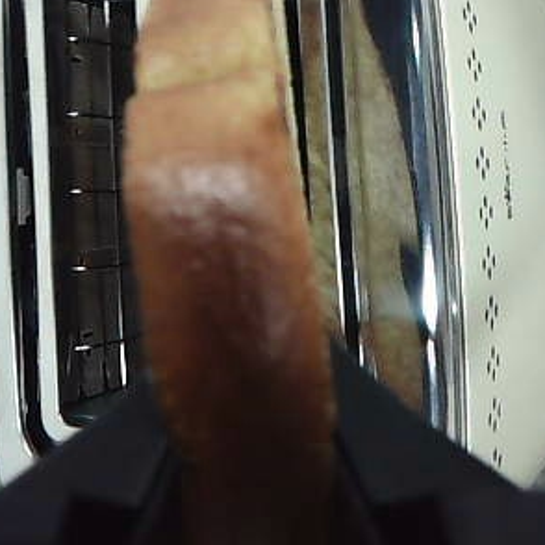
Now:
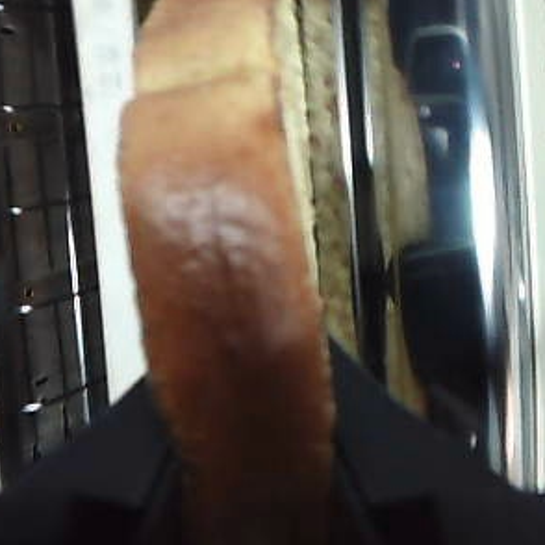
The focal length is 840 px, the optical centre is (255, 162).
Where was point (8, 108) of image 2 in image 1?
[72, 117]
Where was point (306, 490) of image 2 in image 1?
on the gripper
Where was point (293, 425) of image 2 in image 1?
on the gripper
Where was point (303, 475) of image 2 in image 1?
on the gripper
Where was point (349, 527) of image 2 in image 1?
on the gripper
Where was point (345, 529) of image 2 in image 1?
on the gripper
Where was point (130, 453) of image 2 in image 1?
on the gripper
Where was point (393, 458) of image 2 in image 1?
on the gripper
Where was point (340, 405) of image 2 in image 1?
on the gripper
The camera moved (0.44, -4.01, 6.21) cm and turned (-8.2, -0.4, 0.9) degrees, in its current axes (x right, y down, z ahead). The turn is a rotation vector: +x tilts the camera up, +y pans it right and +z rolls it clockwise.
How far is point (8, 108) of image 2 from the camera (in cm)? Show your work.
Match in image 1: (72, 117)
Lens distortion: small
Without the rotation = (72, 117) rotated by (8.2, 0.4, -0.9) degrees = (73, -2)
Disparity in y = -2 − 108 = -110 px
Pixels from centre = -2 − 162 = -164 px
Depth = (focal length × move down − pixels from centre × move ahead) ÷ disparity = (840 × (-4.01) − (-164) × 6.21) ÷ (-110) = (-3368.4 − (-1018.44)) ÷ (-110) = -2349.96 ÷ (-110) = 21.4 cm
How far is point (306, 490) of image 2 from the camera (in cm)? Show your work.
Match in image 1: it moves with the camera, so can't triangulate
Estimated depth ≈ 8.6 cm
